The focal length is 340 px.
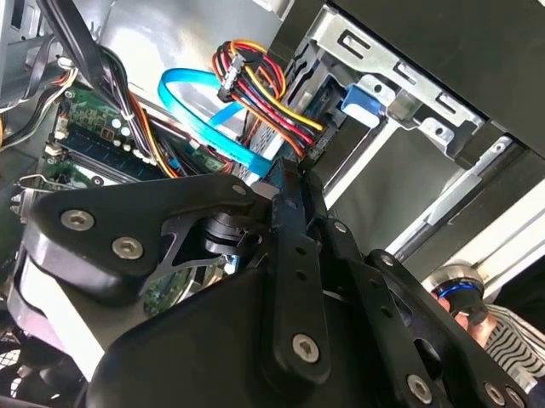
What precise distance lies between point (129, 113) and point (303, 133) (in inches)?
5.43

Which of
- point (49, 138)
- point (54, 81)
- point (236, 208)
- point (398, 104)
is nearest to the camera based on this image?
point (236, 208)

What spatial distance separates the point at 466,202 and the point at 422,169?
0.154 ft

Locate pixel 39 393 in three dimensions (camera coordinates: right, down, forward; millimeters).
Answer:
(-202, 168, 292)

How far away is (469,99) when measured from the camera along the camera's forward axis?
125 mm

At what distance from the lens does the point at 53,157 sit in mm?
311

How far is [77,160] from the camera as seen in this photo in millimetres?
293

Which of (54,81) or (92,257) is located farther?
(54,81)

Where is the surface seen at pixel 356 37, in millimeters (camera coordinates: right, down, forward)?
(30, -58, 119)

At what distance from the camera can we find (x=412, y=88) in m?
0.129

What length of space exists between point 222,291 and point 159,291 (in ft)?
1.184

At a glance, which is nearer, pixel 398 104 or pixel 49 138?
pixel 398 104

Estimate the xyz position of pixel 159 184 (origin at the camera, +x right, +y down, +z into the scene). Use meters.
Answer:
(-0.031, -0.005, 0.095)

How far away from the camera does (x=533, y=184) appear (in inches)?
5.74

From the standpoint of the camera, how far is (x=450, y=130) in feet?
0.484

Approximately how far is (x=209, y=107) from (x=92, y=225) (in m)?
0.245

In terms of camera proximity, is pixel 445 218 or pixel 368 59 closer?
pixel 368 59

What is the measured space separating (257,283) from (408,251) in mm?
115

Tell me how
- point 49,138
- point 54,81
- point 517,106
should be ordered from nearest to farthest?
point 517,106, point 54,81, point 49,138

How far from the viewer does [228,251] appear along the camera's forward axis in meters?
0.108

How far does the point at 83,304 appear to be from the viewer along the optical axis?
6.5 centimetres

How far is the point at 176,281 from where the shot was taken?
0.360 meters
